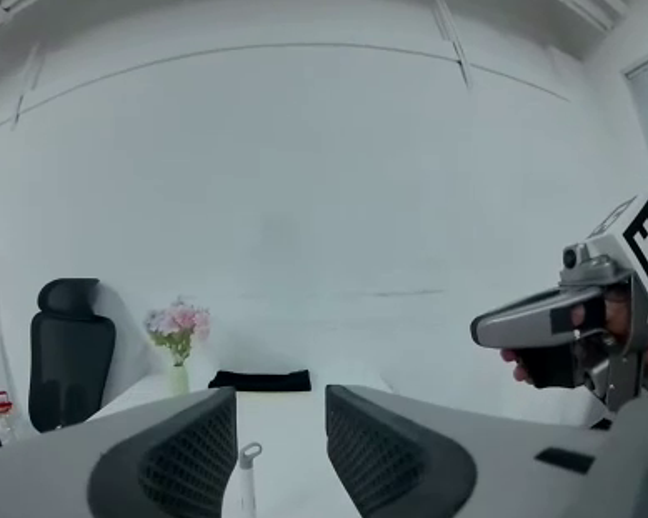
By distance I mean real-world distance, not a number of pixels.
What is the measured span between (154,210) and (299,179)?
595mm

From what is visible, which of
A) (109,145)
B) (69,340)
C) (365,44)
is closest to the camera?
(69,340)

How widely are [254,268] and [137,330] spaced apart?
1.855 feet

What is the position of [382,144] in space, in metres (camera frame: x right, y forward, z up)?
(0.244, 0.974, 0.463)

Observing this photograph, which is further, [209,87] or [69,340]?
[209,87]

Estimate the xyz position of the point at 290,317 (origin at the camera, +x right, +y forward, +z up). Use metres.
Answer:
(-0.121, 0.910, -0.217)

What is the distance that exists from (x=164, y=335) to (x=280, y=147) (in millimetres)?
780

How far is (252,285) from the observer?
2.939 feet

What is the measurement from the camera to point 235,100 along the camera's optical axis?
90.3 cm

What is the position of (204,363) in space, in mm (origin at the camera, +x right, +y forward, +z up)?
(-462, 867, -417)

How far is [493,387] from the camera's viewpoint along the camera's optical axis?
1008 mm

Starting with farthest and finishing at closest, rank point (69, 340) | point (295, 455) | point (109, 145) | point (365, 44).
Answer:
point (365, 44)
point (109, 145)
point (69, 340)
point (295, 455)

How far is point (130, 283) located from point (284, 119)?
36.28 inches

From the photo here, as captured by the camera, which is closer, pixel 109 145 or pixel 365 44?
pixel 109 145

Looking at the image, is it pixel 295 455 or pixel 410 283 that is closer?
pixel 295 455

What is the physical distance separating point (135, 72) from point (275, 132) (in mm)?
816

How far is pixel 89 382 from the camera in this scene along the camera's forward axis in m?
0.63

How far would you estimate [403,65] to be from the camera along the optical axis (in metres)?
1.01

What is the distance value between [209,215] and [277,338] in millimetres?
539

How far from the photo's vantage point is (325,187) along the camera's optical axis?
0.94 metres

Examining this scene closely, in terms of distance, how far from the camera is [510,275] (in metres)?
1.04

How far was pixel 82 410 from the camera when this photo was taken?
59.7 centimetres

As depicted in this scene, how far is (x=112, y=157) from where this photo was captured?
0.83m
